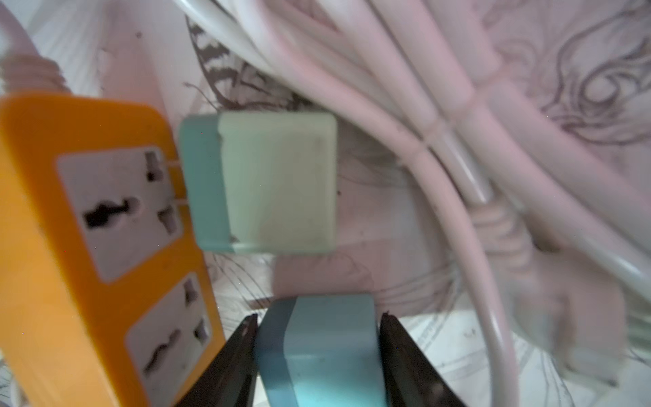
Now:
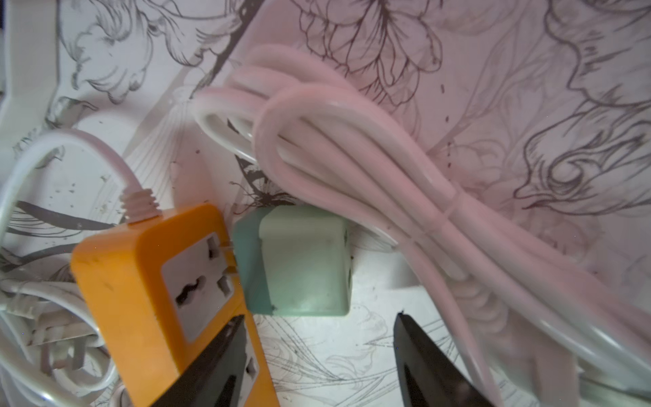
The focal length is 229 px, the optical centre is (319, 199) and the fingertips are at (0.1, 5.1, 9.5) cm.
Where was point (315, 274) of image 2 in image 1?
[296, 190]
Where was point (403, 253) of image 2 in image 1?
[410, 167]
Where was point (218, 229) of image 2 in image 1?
[164, 145]
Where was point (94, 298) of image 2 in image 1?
out of view
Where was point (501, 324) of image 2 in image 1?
[526, 257]
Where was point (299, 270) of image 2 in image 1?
[274, 185]
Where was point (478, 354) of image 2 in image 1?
[496, 300]
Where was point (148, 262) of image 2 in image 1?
[29, 142]
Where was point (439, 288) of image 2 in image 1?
[456, 210]
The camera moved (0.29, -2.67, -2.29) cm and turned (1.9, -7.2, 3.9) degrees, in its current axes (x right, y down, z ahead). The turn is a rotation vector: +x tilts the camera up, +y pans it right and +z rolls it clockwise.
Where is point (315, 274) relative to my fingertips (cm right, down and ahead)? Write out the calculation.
Match in image 1: (296, 190)
Lens distortion: small
Corrected for the turn = (296, 190) rotated by (-1.9, 7.2, -3.9) degrees = (325, 198)
Disparity in y = 198 - 274 = -76 px
Pixels from centre = 198 - 199 = -1 px
Depth = (focal length * move down - pixels from centre * move ahead) / disparity = (229 * (-2.67) - (-1) * (-2.29)) / (-76) = (-611.43 - 2.29) / (-76) = -613.72 / (-76) = 8.1 cm
Right of the camera = (x - centre x) * depth / focal length = (315 - 319) * 8.1 / 229 = -0.1 cm
Down from the camera = (y - centre y) * depth / focal length = (274 - 199) * 8.1 / 229 = 2.7 cm
Offset = (right, down, depth) - fingertips = (-0.1, 2.7, 8.1) - (0.1, 5.1, 9.5) = (-0.2, -2.4, -1.4) cm
Between the fingers? no
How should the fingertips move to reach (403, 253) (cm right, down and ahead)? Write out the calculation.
Match in image 1: (410, 167)
Lens distortion: small
Corrected for the turn = (410, 167) rotated by (-1.9, 7.2, -3.9) degrees = (442, 166)
Disparity in y = 166 - 253 = -87 px
Pixels from centre = 166 - 199 = -33 px
Depth = (focal length * move down - pixels from centre * move ahead) / disparity = (229 * (-2.67) - (-33) * (-2.29)) / (-87) = (-611.43 - 75.57) / (-87) = -687 / (-87) = 7.9 cm
Right of the camera ~ 2.9 cm
Down from the camera ~ 1.7 cm
Offset = (right, down, depth) - fingertips = (2.9, 1.7, 7.9) - (0.1, 5.1, 9.5) = (2.8, -3.4, -1.6) cm
Between the fingers? no
